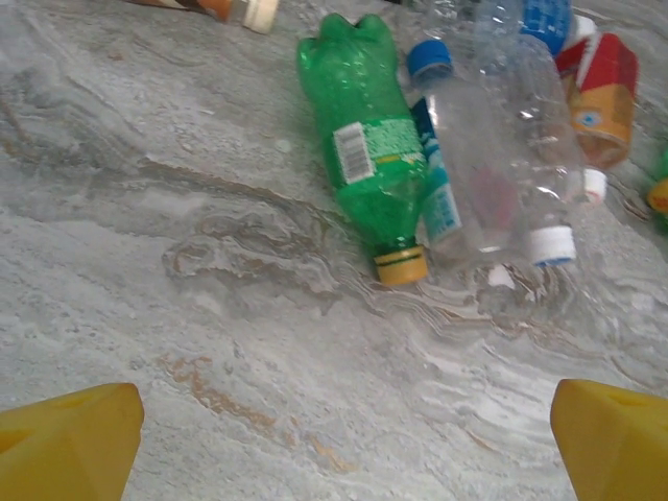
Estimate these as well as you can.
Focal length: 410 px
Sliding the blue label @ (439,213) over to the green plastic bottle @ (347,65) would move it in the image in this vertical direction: up.
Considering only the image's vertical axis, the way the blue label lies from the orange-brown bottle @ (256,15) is down.
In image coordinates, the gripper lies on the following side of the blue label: left.
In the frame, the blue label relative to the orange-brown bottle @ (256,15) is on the right.
